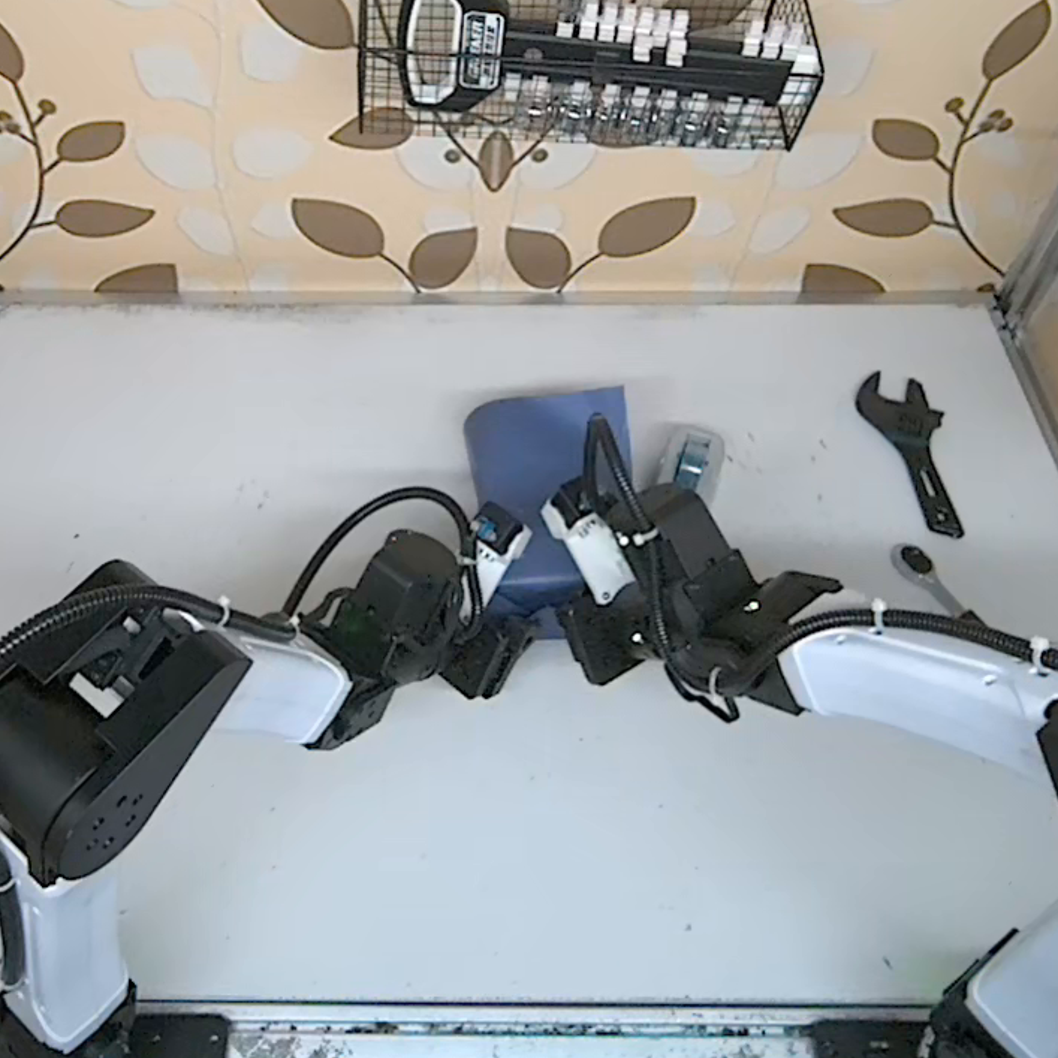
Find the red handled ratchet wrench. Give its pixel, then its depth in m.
(907, 557), 1.004 m
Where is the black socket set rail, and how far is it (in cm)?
(461, 42), 85.1 cm
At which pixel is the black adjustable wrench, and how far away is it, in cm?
(910, 421), 110.7 cm
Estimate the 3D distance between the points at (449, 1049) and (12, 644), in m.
0.50
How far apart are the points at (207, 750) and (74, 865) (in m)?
0.08
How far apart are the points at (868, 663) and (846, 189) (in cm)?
68.7
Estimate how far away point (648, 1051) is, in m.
0.77
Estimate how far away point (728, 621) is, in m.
0.68
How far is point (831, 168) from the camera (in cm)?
112.8
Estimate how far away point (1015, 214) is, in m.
1.17
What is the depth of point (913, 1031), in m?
0.77
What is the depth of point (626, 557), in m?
0.73
